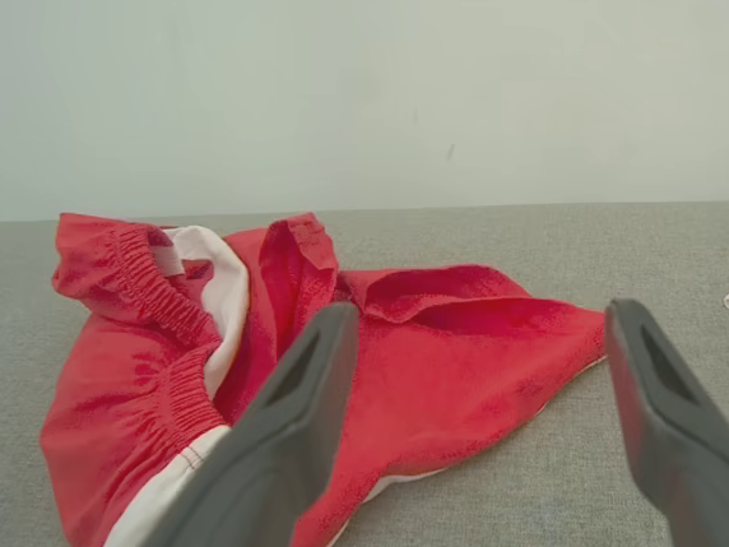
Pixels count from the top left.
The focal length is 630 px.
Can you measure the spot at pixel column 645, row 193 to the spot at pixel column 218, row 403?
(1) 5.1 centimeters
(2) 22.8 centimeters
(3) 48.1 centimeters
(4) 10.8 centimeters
(3)
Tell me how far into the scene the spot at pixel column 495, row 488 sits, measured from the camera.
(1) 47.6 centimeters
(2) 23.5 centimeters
(2)
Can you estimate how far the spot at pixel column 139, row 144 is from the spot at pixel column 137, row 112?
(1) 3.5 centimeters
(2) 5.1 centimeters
(1)
